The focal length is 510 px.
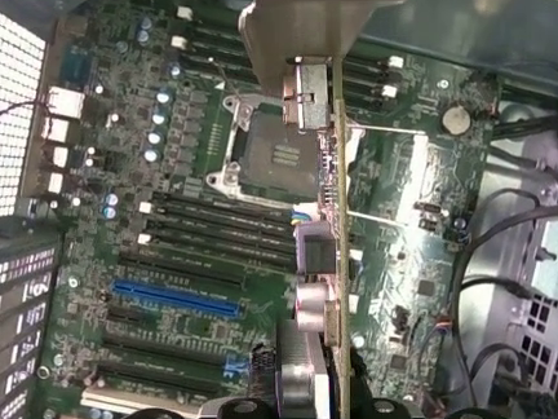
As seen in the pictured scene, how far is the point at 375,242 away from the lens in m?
0.37

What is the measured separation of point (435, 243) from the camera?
1.207 ft

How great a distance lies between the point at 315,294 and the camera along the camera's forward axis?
13.0 cm

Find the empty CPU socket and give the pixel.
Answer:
[260, 136]

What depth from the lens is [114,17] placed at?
1.168 ft

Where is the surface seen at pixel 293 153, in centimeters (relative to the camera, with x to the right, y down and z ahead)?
(1.1, -4.0, 36.1)

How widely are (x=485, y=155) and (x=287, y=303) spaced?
0.18m

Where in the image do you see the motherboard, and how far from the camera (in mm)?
(182, 223), 362 mm

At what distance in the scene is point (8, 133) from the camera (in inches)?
11.67

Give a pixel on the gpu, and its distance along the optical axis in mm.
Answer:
(332, 287), 127 mm

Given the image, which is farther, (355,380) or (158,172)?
(158,172)

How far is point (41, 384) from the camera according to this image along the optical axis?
0.37 m

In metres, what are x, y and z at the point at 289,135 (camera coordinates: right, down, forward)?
(0.008, -0.052, 0.360)

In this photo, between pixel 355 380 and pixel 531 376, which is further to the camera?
pixel 531 376

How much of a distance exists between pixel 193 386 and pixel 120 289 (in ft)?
0.29

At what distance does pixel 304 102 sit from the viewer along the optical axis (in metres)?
0.12

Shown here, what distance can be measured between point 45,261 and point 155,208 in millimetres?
80

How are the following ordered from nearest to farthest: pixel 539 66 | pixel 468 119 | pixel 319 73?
pixel 319 73
pixel 539 66
pixel 468 119

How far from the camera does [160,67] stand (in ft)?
1.17

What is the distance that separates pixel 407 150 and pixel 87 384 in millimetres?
281
